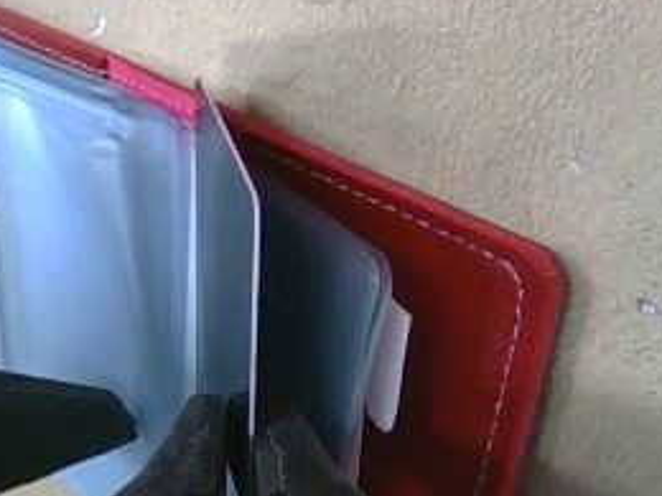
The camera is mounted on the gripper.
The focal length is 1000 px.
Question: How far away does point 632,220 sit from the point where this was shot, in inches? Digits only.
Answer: 4.7

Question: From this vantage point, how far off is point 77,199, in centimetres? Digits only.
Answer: 18.8

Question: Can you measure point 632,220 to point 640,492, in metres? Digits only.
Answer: 0.035

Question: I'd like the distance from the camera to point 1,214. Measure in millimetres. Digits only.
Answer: 209

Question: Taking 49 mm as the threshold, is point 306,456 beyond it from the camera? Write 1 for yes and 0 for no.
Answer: 1

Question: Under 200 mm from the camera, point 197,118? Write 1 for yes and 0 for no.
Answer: 1

